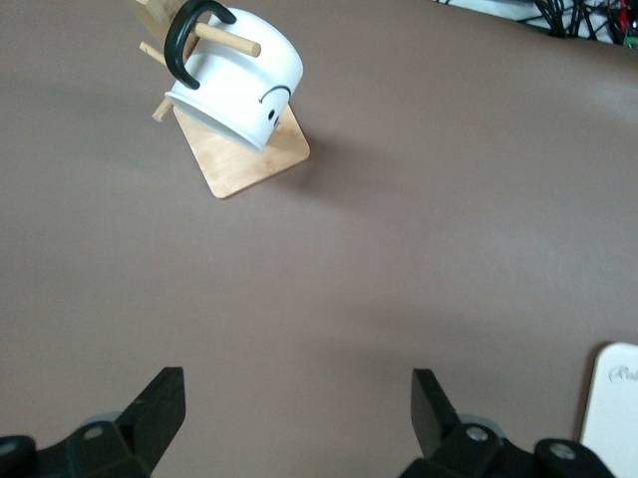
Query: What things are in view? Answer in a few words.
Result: A mug, a wooden rack, dark cables, a white object and black gripper fingers.
Query: Looking at this photo, what's the depth of the surface at 208,201?
Result: Close to 0.585 meters.
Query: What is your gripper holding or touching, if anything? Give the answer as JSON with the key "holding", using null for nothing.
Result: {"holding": null}
Query: Has the surface at 145,459 got more than 0.3 meters of space between it and the camera?
Result: no
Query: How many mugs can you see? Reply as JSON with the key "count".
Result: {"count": 1}
Query: Is the surface at 197,283 nearer to the camera than the cup at 234,82, or the other way round?
Result: the cup at 234,82
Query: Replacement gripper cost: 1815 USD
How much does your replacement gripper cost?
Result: The replacement gripper costs 1815 USD.
